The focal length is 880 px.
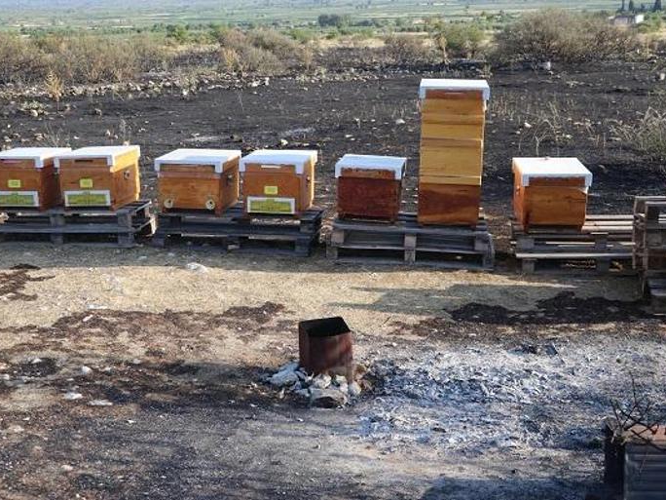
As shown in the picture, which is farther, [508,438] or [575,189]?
[575,189]

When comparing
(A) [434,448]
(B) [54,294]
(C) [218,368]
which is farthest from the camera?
(B) [54,294]

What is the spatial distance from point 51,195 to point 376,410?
6.04 metres

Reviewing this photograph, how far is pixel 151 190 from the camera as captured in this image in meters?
13.1

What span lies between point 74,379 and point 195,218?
3.94 m

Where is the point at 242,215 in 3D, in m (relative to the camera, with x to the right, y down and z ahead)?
(-1.05, -0.40, 10.20)

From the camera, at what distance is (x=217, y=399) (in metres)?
6.40

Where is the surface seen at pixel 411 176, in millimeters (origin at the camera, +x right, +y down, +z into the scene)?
(1253, -1167, 14057)

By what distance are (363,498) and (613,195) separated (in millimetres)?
8466

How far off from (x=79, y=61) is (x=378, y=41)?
28825 mm

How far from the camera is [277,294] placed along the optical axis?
8868 mm

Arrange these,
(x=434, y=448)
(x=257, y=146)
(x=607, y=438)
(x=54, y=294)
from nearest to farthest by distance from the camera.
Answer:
(x=607, y=438) → (x=434, y=448) → (x=54, y=294) → (x=257, y=146)

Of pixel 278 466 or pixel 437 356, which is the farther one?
pixel 437 356

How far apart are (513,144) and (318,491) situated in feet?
38.9

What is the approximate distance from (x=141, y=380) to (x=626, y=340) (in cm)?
406

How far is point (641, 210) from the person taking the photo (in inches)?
366

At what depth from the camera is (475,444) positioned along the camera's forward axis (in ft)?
18.6

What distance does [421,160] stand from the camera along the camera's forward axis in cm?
944

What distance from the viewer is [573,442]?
5.69 m

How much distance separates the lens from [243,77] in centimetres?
3177

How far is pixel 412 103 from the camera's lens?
880 inches

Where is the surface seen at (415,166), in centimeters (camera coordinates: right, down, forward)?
(138, -140, 1471)

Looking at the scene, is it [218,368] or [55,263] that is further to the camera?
[55,263]
